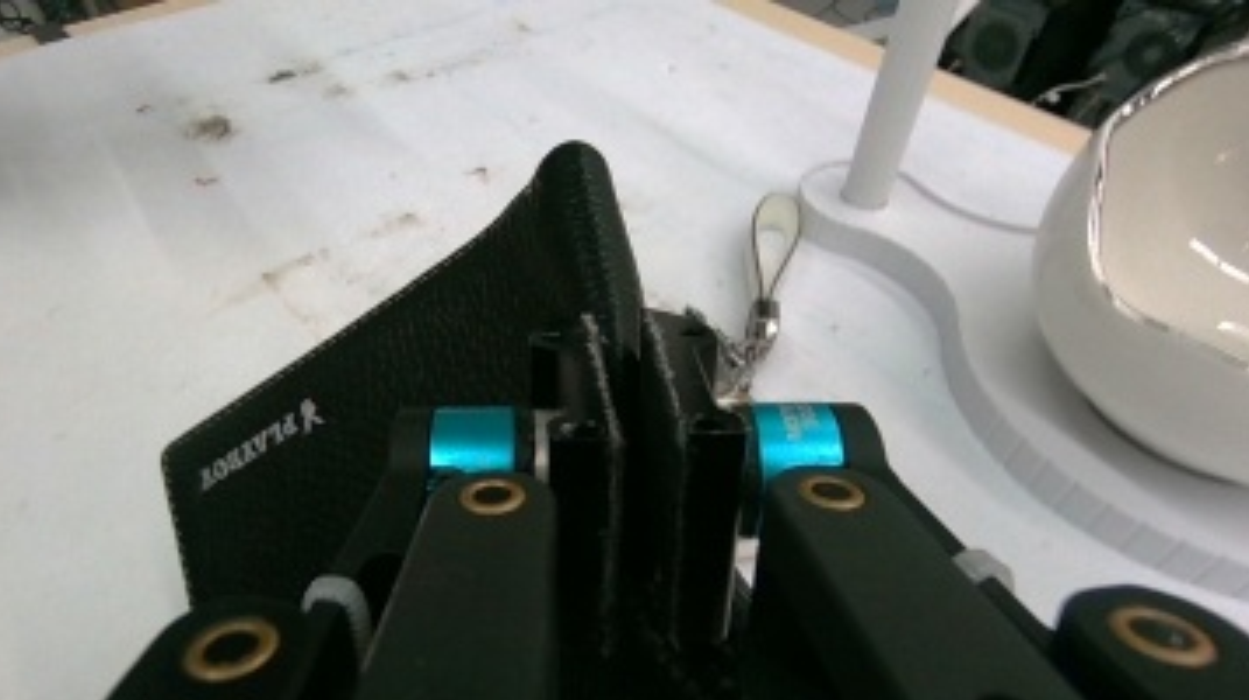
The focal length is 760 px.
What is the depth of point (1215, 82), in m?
0.228
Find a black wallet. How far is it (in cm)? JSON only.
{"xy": [274, 463], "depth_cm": 13.7}
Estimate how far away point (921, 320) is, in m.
0.302
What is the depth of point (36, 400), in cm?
27.8
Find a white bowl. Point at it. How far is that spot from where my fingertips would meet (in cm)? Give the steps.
Where the fingertips would meet: at (616, 463), depth ~ 11.2 cm
White bowl: at (1166, 246), depth ~ 25.4 cm
Ahead = object depth - fingertip depth = 25.4 - 11.2 = 14.2 cm
Right of the fingertips ~ 19.7 cm
Down from the fingertips ~ -6.4 cm
Distance = sqrt(ahead**2 + right**2 + down**2) = sqrt(14.2**2 + 19.7**2 + (-6.4)**2) = 25.1 cm
